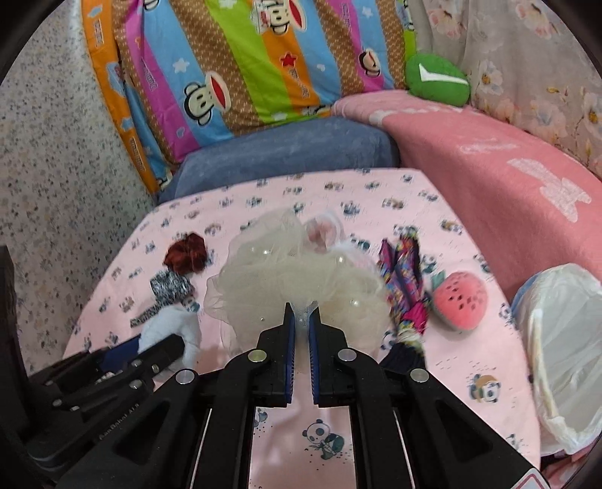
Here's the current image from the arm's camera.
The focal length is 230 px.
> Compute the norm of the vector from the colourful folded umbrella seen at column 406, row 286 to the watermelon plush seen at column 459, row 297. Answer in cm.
5.5 cm
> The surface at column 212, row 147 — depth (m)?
0.816 m
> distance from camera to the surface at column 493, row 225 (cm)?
36.3 cm
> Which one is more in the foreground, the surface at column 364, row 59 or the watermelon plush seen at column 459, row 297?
the watermelon plush seen at column 459, row 297
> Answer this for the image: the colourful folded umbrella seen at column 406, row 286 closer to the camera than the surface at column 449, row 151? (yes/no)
yes
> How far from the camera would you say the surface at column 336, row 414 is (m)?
0.159 m
